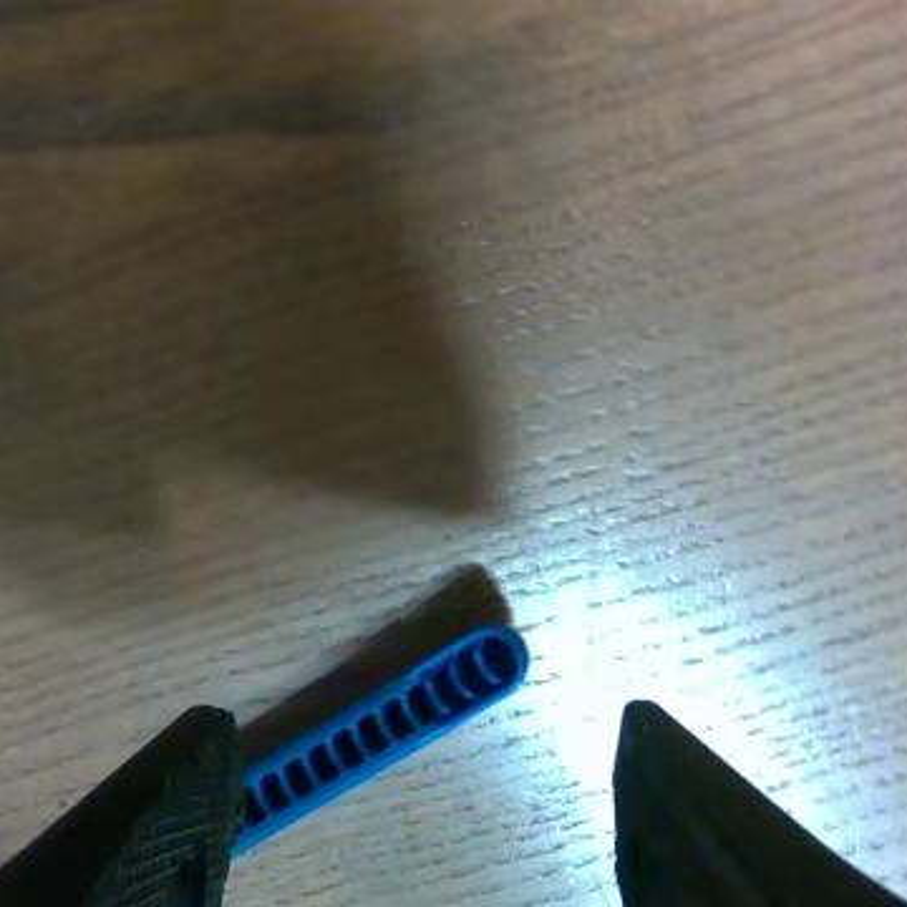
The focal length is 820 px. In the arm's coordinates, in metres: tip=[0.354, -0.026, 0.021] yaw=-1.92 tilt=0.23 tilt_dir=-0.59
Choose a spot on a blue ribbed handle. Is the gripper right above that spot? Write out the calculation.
Blue ribbed handle: pixel (469, 671)
Going straight down, the gripper lands at: (388, 625)
Error right in the image ≈ 0.012 m
Error up in the image ≈ -0.005 m
Image right, in the arm's axes = (cos(yaw), sin(yaw)) = (cos(-1.92), sin(-1.92)) = (-0.342, -0.940)
Image up, in the arm's axes = (-sin(yaw), cos(yaw)) = (0.940, -0.342)
Move = error right × image right + error up × image up = 0.012 × (-0.342, -0.940) + (-0.005) × (0.940, -0.342) = (-0.009, -0.010) m
Target = tip + move = (0.354, -0.026) + (-0.009, -0.010) = (0.345, -0.036) m
Distance to move = √((-0.009)² + (-0.010)²) = 0.013 m
Lined up (within 0.02 m)? 0.013 < 0.02, so yes
